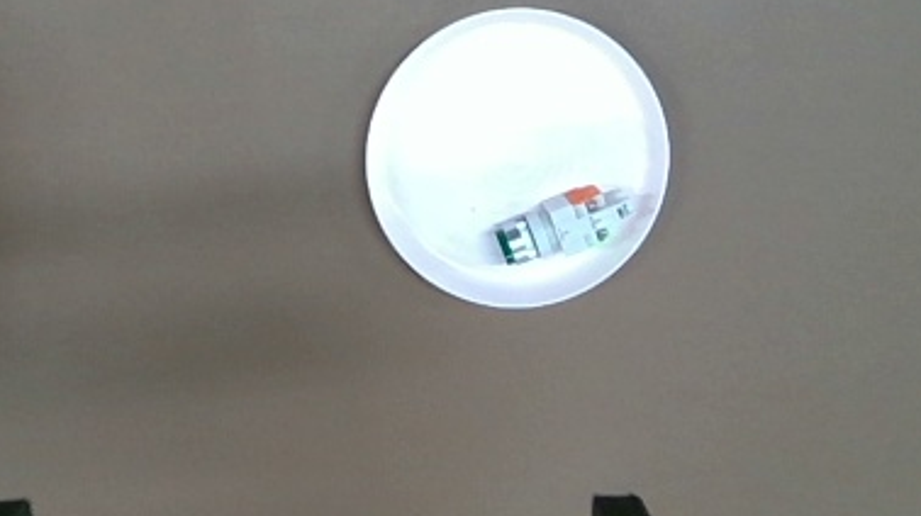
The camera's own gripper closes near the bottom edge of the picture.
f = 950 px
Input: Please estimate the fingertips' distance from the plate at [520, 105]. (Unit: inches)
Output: 17.6 in
